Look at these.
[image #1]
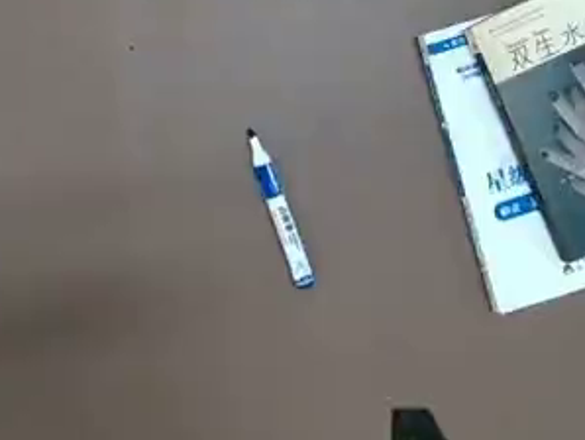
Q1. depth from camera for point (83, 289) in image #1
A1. approximately 0.615 m

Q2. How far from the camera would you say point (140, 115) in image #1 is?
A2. approximately 0.600 m

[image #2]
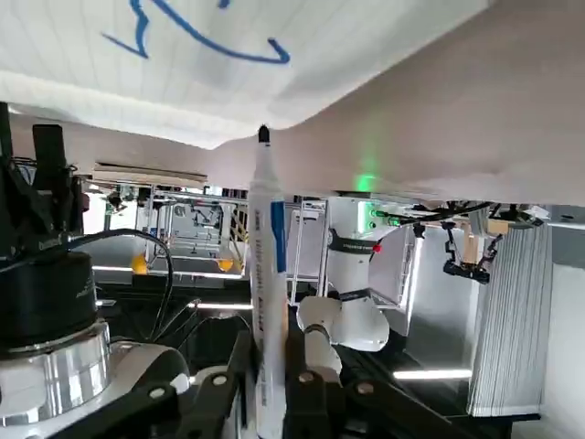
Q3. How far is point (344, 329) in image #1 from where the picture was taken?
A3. approximately 0.650 m

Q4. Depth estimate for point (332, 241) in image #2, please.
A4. approximately 0.886 m

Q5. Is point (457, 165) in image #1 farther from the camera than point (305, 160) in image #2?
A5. yep

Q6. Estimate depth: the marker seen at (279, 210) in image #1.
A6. approximately 0.619 m

